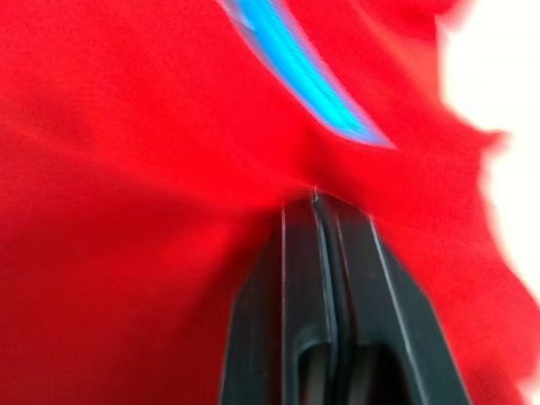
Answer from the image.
<question>Depth estimate for the spot at (x=346, y=230), please. Use a full sentence.</question>
<answer>The spot at (x=346, y=230) appears at a camera distance of 72 millimetres.</answer>
<question>the depth at the spot at (x=192, y=208)? Use a full sentence.</question>
<answer>The photo places the spot at (x=192, y=208) at a depth of 84 millimetres.</answer>
<question>How far is the spot at (x=260, y=63) from me, looking through this camera? Use a full sentence.</question>
<answer>The spot at (x=260, y=63) has a depth from the camera of 97 millimetres.</answer>
<question>How far is the spot at (x=181, y=42) from where the picture was taken? Use a full sentence.</question>
<answer>The spot at (x=181, y=42) sits 93 millimetres from the camera.</answer>
<question>Depth to the spot at (x=297, y=201), please. Use a full sentence.</question>
<answer>Along the camera's viewing axis, the spot at (x=297, y=201) is 87 millimetres out.</answer>
<question>Work out how far the spot at (x=246, y=167) is from the camera's viewpoint. Use a full sentence.</question>
<answer>The spot at (x=246, y=167) has a depth from the camera of 89 millimetres.</answer>
<question>How far does the spot at (x=46, y=18) lie from the point of view of this shot? Use a full sentence.</question>
<answer>Measured from the camera, the spot at (x=46, y=18) is 87 millimetres away.</answer>
